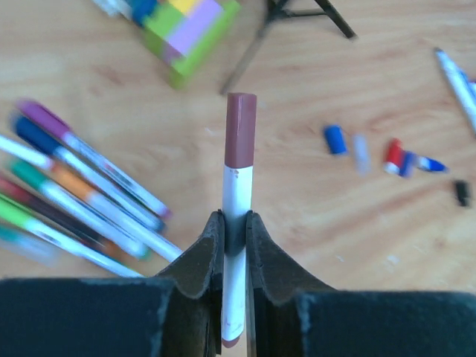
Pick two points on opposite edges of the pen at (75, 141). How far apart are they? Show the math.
Real size ≈ 14.7 cm
Endpoints: (20, 100), (171, 214)
Size in pixels = √((171 - 20)² + (214 - 100)²) = 189 px
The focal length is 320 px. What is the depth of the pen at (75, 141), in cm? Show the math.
Depth = focal length · real size / size in pixels = 320 · 14.7 / 189 = 24.9 cm
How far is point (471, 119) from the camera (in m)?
0.426
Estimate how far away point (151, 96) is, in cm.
28.8
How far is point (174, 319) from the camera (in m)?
0.033
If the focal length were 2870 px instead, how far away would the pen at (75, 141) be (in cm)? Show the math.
Depth = focal length · real size / size in pixels = 2870 · 14.7 / 189 = 223.2 cm
